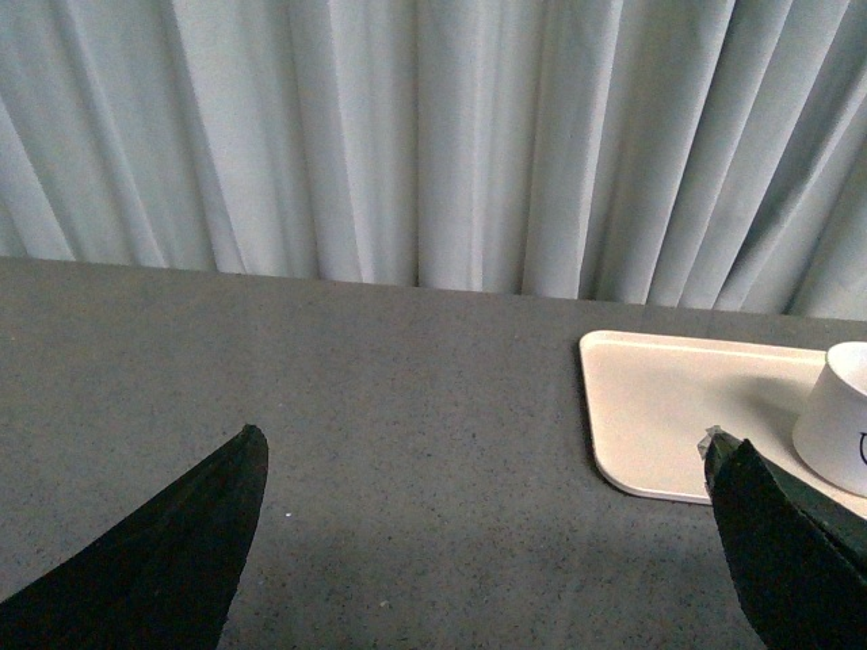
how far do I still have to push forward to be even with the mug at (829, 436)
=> approximately 21 centimeters
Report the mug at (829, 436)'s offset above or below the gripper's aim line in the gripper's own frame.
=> down 18 centimeters
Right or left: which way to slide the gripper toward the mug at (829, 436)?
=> right
